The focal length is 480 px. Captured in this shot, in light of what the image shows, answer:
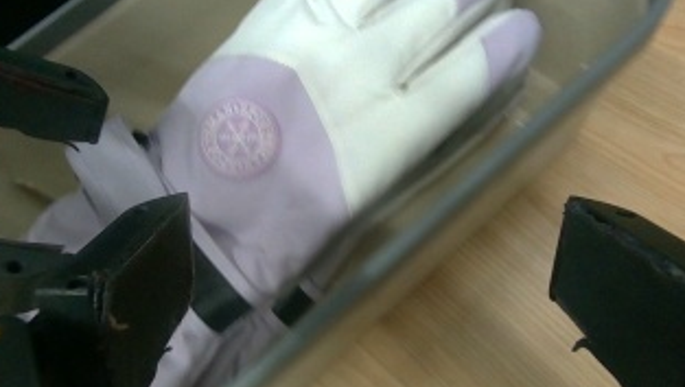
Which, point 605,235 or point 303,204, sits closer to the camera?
point 605,235

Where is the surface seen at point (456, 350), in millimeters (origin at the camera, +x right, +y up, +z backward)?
(48, -67, -203)

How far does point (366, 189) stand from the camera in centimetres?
16.5

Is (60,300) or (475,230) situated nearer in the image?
(60,300)

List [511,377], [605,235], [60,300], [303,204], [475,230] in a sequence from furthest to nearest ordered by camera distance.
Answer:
1. [475,230]
2. [511,377]
3. [303,204]
4. [605,235]
5. [60,300]

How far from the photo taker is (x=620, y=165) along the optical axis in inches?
8.86

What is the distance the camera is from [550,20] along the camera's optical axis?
0.218 meters

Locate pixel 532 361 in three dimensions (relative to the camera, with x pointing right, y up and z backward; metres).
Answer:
(0.078, -0.069, -0.196)

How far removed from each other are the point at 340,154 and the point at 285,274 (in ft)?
0.153

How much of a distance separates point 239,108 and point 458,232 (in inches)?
3.81

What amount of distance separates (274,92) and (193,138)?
0.035 meters

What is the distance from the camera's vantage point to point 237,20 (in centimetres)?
27.4

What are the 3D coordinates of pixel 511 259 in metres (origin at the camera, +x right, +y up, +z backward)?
(0.075, -0.029, -0.215)

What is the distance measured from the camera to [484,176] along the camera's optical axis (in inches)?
5.56

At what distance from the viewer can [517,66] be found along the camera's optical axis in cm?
17.6

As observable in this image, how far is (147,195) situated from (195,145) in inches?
1.06

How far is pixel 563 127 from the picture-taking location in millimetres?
175

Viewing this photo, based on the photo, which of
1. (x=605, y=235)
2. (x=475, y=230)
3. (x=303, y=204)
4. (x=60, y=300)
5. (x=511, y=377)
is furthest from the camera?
(x=475, y=230)

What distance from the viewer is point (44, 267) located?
0.086 m

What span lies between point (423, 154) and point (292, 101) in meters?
0.051

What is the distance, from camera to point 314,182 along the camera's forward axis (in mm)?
169

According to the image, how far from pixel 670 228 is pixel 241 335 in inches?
7.35

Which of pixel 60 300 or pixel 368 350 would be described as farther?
pixel 368 350
